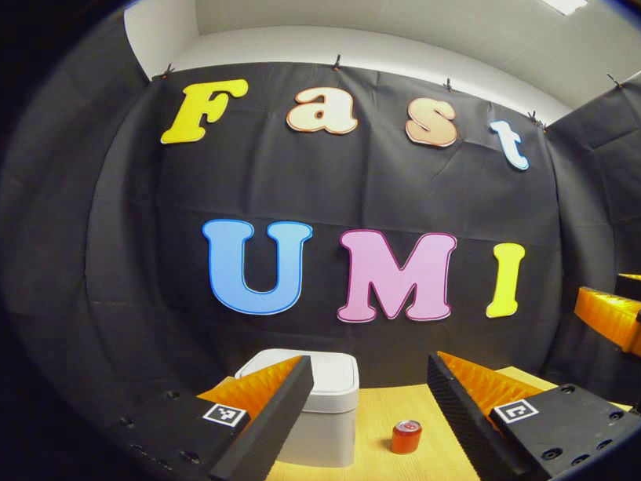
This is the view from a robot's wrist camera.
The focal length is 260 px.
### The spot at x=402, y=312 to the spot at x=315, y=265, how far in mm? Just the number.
306

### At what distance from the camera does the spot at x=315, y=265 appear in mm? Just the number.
708

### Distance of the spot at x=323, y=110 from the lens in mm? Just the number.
737

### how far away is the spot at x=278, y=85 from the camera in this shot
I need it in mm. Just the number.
736

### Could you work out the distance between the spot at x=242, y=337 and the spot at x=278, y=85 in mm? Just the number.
963

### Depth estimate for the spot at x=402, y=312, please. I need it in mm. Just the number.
695

